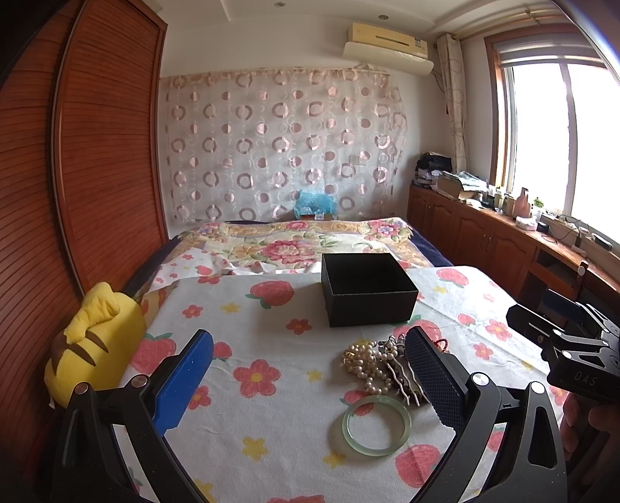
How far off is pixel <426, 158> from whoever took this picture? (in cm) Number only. 194.9
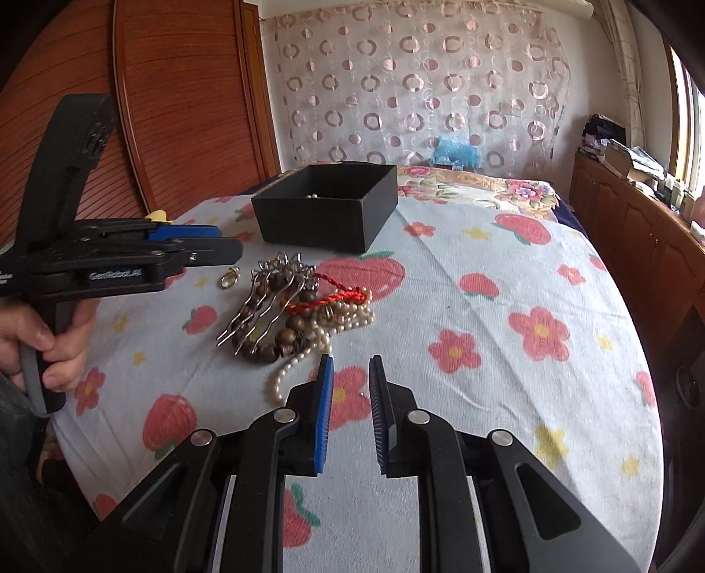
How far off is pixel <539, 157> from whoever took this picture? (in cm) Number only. 145.3
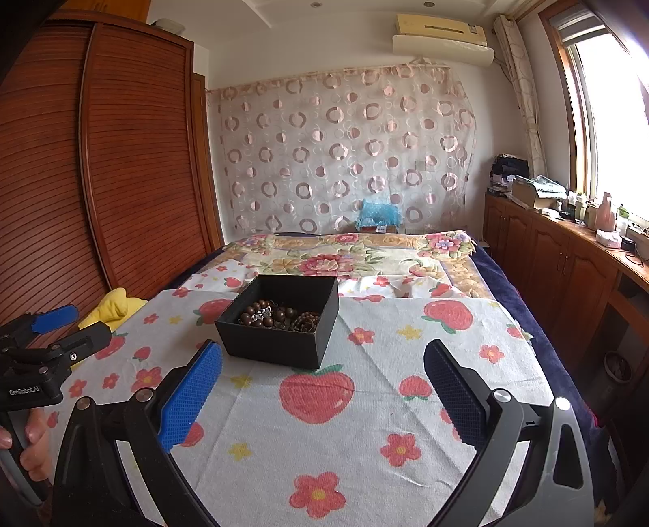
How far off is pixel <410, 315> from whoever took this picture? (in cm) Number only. 34.7
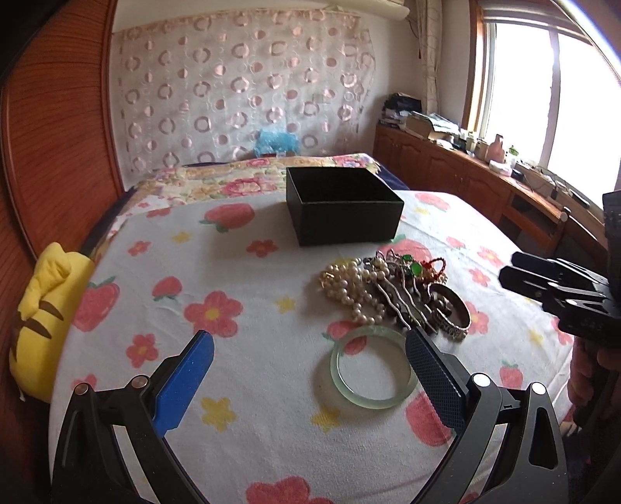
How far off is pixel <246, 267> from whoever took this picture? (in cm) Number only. 24.8
